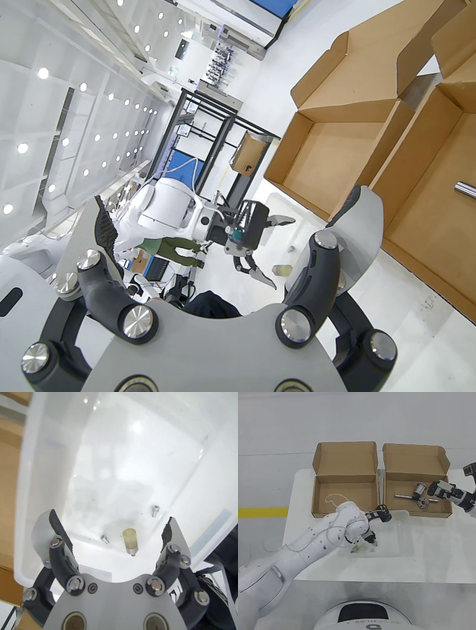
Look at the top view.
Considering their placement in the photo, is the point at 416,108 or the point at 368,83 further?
the point at 368,83

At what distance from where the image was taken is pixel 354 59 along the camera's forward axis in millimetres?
475

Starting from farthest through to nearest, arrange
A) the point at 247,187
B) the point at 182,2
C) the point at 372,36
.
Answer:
the point at 182,2 → the point at 247,187 → the point at 372,36

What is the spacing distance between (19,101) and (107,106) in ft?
6.58

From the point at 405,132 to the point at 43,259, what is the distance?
798 millimetres

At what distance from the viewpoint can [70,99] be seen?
3732mm

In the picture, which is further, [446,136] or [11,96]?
[11,96]

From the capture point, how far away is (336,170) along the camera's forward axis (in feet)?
1.53

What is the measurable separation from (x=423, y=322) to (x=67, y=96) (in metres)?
5.29

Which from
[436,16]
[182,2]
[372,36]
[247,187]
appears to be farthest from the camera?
[182,2]

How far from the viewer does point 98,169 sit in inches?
205.41

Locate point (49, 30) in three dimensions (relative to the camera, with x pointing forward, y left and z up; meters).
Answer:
(2.748, 2.954, 2.570)

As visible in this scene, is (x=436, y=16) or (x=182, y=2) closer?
(x=436, y=16)

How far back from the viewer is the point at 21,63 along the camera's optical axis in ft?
8.48

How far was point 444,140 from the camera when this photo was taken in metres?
0.28

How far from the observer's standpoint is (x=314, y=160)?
546mm

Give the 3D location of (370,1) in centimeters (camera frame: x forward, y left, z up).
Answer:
(152.3, -107.4, 155.6)

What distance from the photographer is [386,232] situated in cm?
32.4

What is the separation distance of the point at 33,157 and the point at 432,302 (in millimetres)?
5113

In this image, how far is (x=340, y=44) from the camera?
21.00 inches

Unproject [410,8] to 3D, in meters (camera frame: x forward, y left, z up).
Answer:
(0.345, -0.320, 0.342)

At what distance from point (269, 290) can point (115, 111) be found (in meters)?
5.96

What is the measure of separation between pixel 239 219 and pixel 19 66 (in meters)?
4.32
